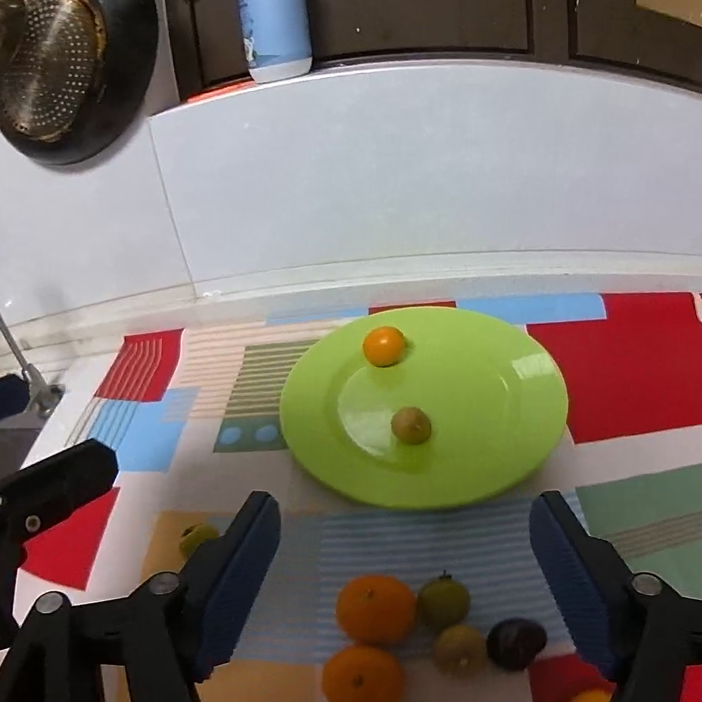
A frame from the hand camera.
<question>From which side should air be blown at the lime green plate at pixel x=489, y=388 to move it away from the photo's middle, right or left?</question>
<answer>Left</answer>
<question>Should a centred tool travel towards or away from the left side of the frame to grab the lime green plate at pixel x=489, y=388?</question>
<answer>Away from</answer>
